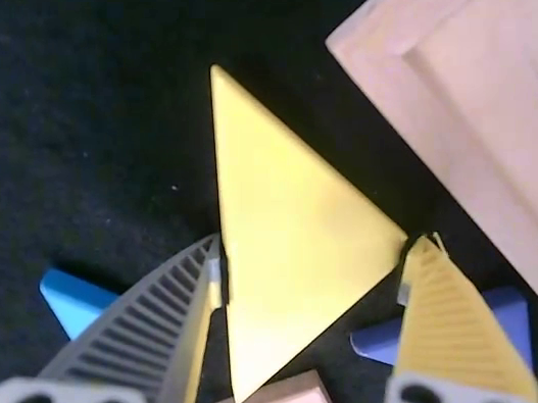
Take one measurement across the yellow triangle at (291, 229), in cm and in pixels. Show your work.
True size: about 4.2 cm
Opposite edges: (222, 234), (394, 223)
Apparent size = sqrt((394 - 222)^2 + (234 - 223)^2) = 172 px
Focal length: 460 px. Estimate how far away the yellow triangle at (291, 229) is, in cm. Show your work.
Depth = focal length * true size / apparent size = 460 * 4.2 / 172 = 11.2 cm
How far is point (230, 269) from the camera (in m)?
0.113
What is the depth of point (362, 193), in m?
0.112
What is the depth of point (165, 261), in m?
0.118
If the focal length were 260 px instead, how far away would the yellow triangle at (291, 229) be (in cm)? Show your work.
Depth = focal length * true size / apparent size = 260 * 4.2 / 172 = 6.3 cm
